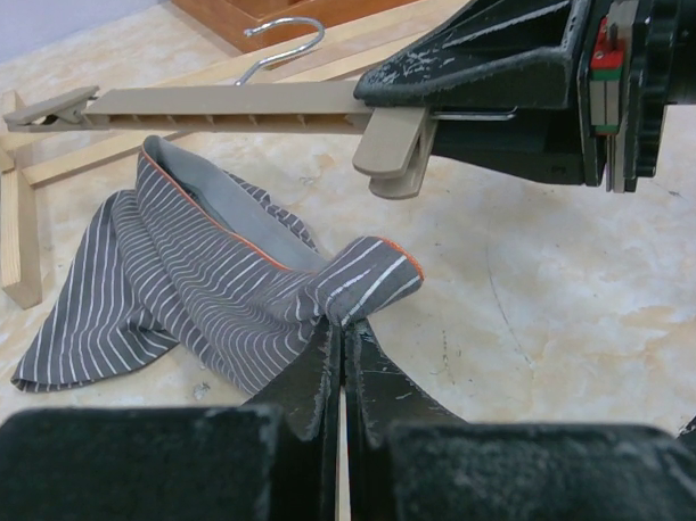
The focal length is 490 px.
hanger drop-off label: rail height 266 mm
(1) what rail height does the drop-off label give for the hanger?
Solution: The label gives a rail height of 266 mm.
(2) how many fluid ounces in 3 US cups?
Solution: 24 US fluid ounces
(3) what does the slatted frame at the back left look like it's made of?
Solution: It looks like it's made of light, unfinished wood.
(4) what depth is the spot at x=183, y=284 at
No need to be exact. Say it as you would aloud.
Solution: Ten inches.
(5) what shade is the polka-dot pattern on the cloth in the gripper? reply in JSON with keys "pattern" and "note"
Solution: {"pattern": "light stripes on dark grey", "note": "the cloth has stripes, not polka dots"}
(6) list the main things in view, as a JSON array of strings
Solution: ["striped grey cloth with orange trim", "beige clip hanger with metal hook", "black gripper holding the cloth", "second black gripper holding the hanger", "light wooden frame", "brown wooden box or tray", "marbled beige surface"]
